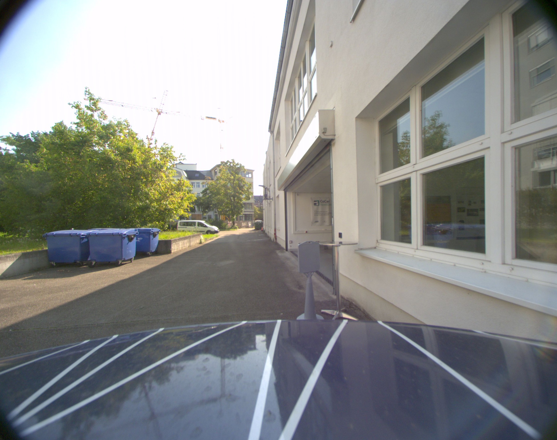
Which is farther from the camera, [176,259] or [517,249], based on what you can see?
[176,259]

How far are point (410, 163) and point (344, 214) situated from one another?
76.6 inches

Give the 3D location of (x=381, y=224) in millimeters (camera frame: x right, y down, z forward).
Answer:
(1583, 38, 3047)

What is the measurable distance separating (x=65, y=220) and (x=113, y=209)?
99.4 inches

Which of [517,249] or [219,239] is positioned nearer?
[517,249]

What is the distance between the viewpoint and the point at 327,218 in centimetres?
1044

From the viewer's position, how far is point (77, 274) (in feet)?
22.2

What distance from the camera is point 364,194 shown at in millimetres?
3026

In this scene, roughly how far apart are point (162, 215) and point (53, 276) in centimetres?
803

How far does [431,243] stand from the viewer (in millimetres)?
2226

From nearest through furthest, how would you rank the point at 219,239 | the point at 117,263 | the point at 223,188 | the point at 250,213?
the point at 117,263, the point at 219,239, the point at 223,188, the point at 250,213

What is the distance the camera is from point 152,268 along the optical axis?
747 centimetres

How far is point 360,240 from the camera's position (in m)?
3.07

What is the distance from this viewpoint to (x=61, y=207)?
979cm

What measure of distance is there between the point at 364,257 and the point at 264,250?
879 cm

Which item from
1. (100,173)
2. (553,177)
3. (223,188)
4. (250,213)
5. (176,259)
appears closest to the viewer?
(553,177)

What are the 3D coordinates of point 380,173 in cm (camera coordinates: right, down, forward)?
(156, -76, 303)

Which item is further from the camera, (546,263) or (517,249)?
(546,263)

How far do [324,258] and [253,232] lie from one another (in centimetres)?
2526

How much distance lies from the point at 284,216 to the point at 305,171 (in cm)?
477

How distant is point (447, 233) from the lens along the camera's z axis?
415cm

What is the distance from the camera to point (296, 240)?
10.2 meters

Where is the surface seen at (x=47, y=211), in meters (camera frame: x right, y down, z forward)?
(-12.11, -0.54, 10.21)
